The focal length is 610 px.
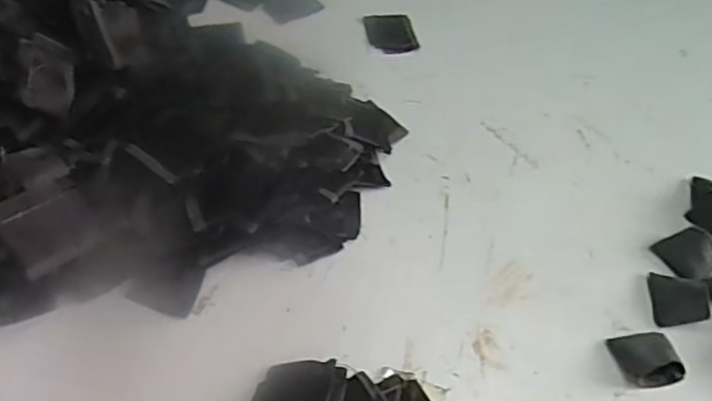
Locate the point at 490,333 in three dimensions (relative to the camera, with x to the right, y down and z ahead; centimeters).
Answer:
(9.5, 9.4, 43.6)

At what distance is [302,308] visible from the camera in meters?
0.432

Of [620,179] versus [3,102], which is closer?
[3,102]

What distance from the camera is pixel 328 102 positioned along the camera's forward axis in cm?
47.8

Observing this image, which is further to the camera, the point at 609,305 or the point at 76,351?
the point at 609,305

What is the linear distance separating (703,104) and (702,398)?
32.0 cm

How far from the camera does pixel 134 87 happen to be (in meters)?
0.445

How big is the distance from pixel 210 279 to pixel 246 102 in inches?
5.12

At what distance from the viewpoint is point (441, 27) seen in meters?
0.628

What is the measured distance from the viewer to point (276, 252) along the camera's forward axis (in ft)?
1.474

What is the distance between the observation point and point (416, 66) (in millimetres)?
594

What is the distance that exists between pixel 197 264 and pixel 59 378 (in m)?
0.110

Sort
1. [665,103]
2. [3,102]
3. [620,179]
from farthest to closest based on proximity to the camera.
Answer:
[665,103]
[620,179]
[3,102]

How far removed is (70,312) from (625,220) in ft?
1.417

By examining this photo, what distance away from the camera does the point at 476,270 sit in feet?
1.527

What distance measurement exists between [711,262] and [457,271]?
0.196 meters

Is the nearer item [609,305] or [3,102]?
[3,102]

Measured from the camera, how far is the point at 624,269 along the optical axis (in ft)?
1.581

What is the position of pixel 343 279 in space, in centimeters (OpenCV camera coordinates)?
(-0.9, 5.8, 44.8)

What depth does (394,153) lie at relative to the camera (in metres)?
0.522

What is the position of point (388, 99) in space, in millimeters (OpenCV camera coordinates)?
(30, -93, 560)

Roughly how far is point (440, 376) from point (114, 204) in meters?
0.243

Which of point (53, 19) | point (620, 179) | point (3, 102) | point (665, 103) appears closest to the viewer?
point (3, 102)
